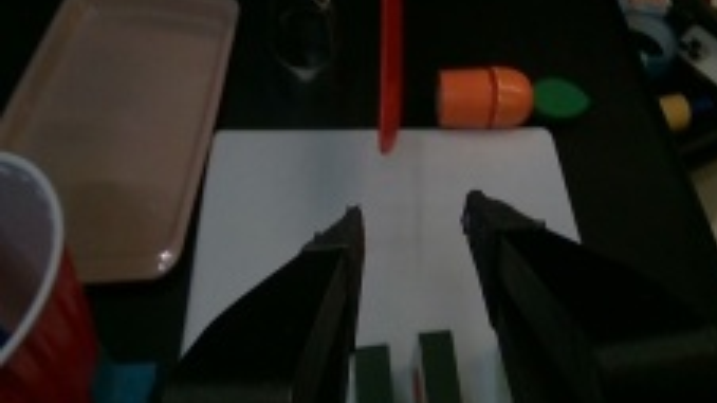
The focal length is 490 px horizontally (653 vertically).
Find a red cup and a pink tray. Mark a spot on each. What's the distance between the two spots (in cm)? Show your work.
Red cup: at (46, 325), depth ≈ 19.8 cm
Pink tray: at (118, 99), depth ≈ 36.8 cm
Difference across the image ≈ 10.9 cm
Depth difference = 36.8 − 19.8 = 17.0 cm
Distance = √(difference across the image² + depth difference²) = √(10.9² + 17.0²) = 20.2 cm
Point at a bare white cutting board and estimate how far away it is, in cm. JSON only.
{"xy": [268, 195], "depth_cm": 34.0}
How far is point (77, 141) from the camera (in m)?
0.35
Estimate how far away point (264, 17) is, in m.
0.42
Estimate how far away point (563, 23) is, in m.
0.46
